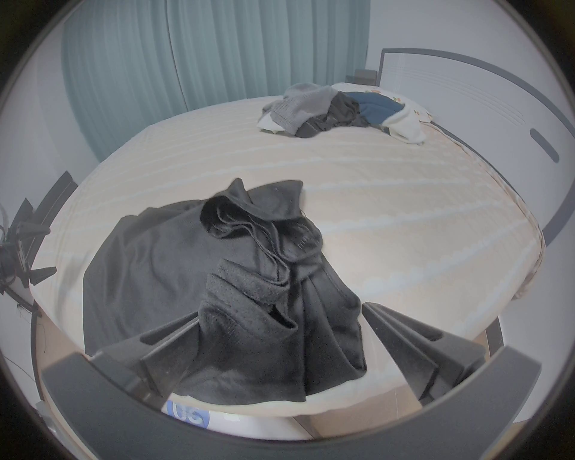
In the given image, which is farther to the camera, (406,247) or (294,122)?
(294,122)

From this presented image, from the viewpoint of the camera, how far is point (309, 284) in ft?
0.410

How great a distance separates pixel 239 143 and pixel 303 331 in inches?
15.01

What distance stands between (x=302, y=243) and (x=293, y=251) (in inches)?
0.50

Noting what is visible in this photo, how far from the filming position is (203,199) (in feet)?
0.700

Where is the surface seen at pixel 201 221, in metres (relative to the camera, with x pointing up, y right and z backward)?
(0.009, -0.090, -0.150)

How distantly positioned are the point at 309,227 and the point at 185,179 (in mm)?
255

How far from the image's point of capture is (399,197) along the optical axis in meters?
0.203

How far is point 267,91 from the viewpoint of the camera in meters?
1.099

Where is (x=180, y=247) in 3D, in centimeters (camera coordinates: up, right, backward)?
(-1.7, -11.0, -14.0)

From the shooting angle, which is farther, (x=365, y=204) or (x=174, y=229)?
(x=365, y=204)

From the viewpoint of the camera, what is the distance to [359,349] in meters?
0.093

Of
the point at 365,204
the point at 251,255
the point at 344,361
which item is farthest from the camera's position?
the point at 365,204

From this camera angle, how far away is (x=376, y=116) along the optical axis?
1.204 ft

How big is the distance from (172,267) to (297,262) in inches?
4.76

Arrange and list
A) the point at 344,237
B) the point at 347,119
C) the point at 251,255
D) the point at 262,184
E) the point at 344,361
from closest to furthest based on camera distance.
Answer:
the point at 344,361 < the point at 251,255 < the point at 344,237 < the point at 262,184 < the point at 347,119

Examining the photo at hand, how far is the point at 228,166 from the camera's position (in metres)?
0.265

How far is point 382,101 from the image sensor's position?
0.331 meters

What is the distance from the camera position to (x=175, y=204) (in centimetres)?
18.8

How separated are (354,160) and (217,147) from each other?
0.310m

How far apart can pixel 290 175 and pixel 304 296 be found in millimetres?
183

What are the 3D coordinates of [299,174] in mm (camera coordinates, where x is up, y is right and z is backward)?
(89, 20, -239)

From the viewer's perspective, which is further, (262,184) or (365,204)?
(262,184)
